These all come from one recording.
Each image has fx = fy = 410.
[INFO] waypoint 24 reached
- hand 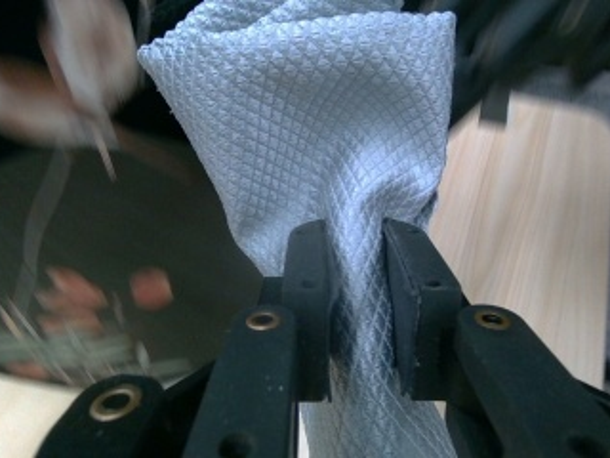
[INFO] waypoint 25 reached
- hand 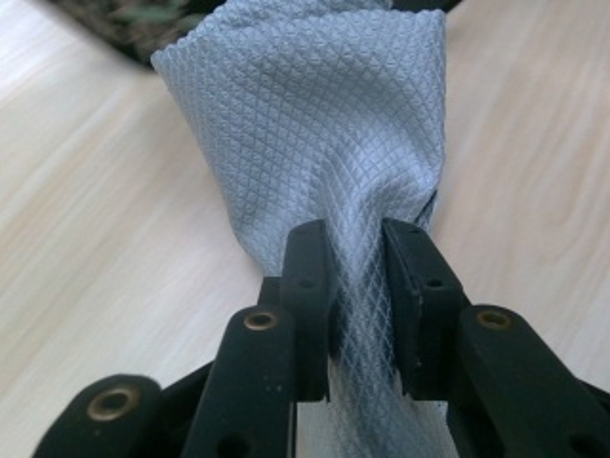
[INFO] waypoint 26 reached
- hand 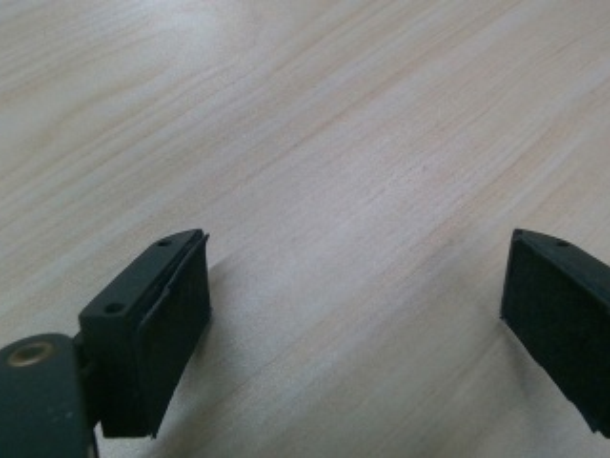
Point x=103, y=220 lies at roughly 11.2 centimeters from the camera.
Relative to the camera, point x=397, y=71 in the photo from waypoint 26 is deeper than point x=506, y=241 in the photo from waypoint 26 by 2.4 centimeters.
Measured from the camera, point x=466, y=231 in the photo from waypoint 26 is 11.3 centimeters away.
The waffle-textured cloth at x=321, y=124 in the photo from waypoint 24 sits 9.0 centimeters from the camera.
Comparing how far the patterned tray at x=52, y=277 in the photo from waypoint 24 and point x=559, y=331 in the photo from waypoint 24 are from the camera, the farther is point x=559, y=331 in the photo from waypoint 24.
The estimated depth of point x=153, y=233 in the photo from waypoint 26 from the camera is 11.1 centimeters.
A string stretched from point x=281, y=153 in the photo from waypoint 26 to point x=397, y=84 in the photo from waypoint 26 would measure 4.7 centimeters.
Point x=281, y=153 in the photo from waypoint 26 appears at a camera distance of 12.2 centimeters.
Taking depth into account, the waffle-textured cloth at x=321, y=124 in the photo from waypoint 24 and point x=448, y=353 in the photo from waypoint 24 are 5.3 centimeters apart.
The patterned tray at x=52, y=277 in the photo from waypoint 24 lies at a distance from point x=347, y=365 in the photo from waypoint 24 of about 12.6 centimeters.
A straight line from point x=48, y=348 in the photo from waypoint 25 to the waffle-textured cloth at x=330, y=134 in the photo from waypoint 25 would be 10.1 centimeters long.
